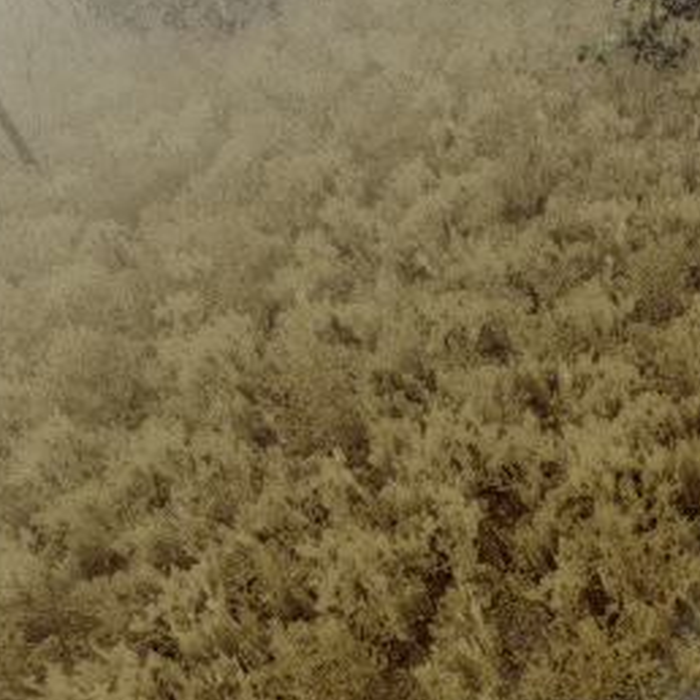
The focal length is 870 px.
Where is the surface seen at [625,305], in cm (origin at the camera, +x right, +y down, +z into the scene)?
(190, -31, 595)

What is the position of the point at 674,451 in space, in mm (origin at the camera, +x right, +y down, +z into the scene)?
(1850, 560, 4735)

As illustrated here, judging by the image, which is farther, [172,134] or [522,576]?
[172,134]

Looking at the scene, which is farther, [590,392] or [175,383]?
[175,383]

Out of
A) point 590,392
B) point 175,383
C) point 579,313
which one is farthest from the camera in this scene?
point 175,383

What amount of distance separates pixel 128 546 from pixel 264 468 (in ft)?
3.58

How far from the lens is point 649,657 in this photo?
12.9 feet

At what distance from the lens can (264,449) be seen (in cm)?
690

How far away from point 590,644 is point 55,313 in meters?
6.70

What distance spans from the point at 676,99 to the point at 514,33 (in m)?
2.70

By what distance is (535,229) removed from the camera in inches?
281

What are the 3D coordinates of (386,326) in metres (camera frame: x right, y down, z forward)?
(0.34, -0.15, 7.32)

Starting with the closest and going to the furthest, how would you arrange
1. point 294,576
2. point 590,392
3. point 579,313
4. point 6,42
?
point 294,576 < point 590,392 < point 579,313 < point 6,42

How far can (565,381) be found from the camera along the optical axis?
580 cm

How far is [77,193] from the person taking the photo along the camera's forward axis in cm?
1185

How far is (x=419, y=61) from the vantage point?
38.4 feet

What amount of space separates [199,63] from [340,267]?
26.1 ft

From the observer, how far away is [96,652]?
17.7 feet

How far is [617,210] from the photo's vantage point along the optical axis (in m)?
7.10

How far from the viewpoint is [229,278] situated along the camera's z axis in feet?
26.0

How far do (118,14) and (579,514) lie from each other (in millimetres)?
15071

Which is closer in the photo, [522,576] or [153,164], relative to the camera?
[522,576]

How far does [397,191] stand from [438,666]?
5.89m
